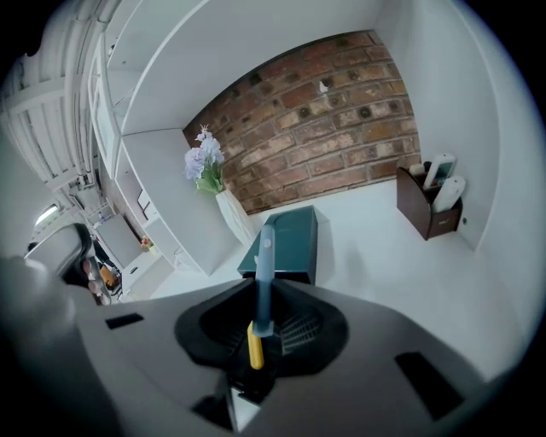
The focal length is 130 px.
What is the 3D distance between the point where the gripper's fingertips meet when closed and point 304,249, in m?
0.155

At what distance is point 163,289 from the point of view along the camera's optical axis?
16.28 inches

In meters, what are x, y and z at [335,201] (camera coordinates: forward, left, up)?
(0.355, -0.210, 0.045)

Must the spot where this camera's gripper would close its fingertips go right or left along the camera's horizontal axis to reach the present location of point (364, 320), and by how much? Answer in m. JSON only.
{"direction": "right", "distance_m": 0.052}

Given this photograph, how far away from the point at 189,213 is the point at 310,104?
1.647ft

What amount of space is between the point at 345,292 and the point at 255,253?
200 millimetres

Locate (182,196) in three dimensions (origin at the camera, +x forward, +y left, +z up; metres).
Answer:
(0.365, 0.263, 0.065)

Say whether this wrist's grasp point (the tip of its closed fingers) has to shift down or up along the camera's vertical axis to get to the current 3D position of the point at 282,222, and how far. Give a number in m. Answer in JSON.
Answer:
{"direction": "up", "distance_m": 0.038}

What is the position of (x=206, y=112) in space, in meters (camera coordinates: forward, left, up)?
(0.398, 0.229, 0.412)

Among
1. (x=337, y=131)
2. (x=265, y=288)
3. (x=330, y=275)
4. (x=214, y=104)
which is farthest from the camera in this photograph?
(x=214, y=104)

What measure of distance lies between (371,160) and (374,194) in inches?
4.59

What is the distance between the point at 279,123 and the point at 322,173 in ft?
0.714

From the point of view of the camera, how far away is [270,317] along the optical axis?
9.6 centimetres

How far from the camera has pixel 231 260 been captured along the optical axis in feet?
1.398

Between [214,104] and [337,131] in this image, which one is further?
[214,104]

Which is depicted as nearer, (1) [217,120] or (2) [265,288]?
(2) [265,288]

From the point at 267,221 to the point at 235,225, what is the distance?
10.7cm

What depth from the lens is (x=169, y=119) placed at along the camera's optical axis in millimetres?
291

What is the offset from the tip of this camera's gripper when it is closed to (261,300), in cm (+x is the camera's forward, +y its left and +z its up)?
(-0.7, -0.4, -1.9)

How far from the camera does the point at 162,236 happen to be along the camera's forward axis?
493 millimetres

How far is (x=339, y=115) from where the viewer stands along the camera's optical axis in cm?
28.8

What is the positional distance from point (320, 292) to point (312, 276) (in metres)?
0.162

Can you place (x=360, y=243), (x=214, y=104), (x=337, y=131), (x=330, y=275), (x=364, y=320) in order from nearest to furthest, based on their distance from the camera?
(x=364, y=320)
(x=330, y=275)
(x=360, y=243)
(x=337, y=131)
(x=214, y=104)

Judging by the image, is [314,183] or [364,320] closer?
[364,320]

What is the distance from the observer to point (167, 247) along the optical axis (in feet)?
1.659

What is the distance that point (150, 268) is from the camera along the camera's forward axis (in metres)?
0.810

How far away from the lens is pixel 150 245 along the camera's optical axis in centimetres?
104.0
